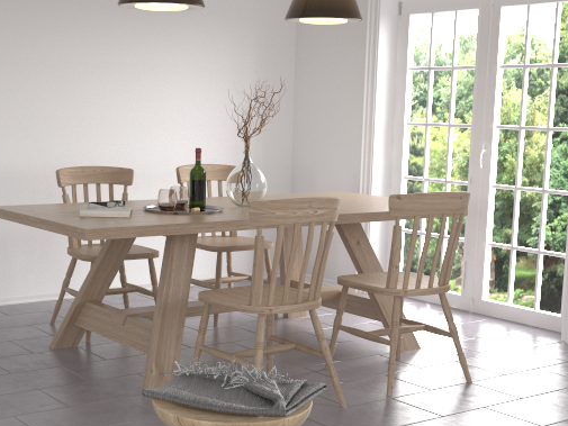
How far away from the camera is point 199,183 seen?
4.85 m

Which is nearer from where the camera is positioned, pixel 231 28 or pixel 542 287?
pixel 542 287

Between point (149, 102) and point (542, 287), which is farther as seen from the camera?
point (149, 102)

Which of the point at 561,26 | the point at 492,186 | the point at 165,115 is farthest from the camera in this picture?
the point at 165,115

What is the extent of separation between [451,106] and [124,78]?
2110 mm

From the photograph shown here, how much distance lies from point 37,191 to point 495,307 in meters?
2.94

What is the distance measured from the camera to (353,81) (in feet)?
22.6

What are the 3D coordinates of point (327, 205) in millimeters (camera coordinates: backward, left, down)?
(-4074, -176, -31)

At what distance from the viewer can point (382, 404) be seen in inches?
169

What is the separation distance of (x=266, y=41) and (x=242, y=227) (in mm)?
2947

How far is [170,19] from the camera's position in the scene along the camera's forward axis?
21.9 ft

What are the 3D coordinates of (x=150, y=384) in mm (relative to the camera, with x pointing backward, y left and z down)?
(-4314, 586, 754)

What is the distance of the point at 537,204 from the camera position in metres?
6.00

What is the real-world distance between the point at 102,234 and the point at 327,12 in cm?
181

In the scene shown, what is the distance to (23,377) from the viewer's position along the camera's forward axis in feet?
14.8

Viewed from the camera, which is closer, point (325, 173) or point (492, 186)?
point (492, 186)

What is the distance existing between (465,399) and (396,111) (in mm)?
2876

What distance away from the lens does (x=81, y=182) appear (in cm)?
560

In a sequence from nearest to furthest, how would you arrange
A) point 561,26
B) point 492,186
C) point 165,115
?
point 561,26 → point 492,186 → point 165,115

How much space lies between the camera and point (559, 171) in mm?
5877

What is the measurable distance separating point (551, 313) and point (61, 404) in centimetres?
311

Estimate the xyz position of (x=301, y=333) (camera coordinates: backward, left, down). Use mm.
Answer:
(-5614, -101, 679)

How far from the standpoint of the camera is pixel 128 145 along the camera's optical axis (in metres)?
6.56
